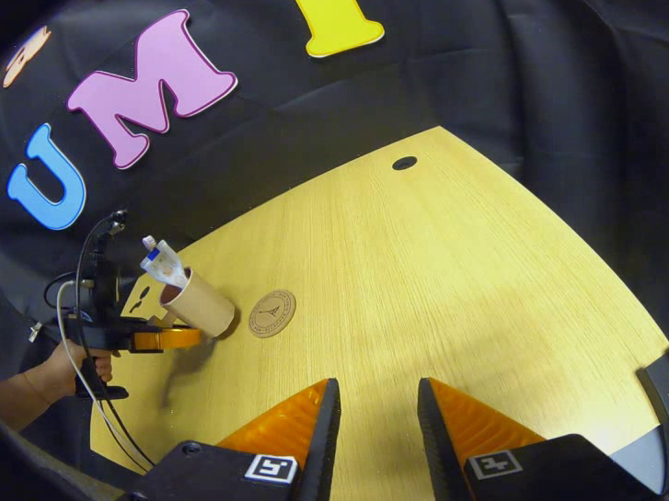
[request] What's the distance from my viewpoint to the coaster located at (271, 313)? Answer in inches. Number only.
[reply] 17.6
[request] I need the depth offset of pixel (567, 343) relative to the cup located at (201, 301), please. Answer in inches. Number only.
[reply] -8.1
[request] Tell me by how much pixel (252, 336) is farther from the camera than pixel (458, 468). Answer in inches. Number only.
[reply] 14.4
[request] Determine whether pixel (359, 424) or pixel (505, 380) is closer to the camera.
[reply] pixel (505, 380)
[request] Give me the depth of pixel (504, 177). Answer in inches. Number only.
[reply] 16.0
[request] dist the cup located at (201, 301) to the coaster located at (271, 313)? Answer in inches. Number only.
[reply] 4.4
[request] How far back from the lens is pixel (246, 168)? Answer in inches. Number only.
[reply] 27.8
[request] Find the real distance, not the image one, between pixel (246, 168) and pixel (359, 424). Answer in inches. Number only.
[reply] 26.7
